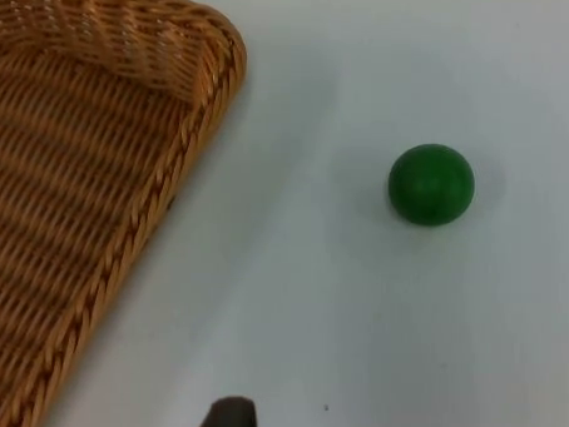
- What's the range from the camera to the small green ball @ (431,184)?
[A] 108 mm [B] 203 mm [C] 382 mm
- [C] 382 mm
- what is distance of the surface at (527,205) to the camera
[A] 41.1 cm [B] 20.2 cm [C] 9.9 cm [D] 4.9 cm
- [A] 41.1 cm
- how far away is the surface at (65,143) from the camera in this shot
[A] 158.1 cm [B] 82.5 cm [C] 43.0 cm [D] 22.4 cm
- [C] 43.0 cm
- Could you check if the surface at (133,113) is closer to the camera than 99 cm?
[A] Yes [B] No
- [A] Yes
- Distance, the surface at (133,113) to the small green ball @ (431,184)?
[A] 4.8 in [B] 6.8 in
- [B] 6.8 in
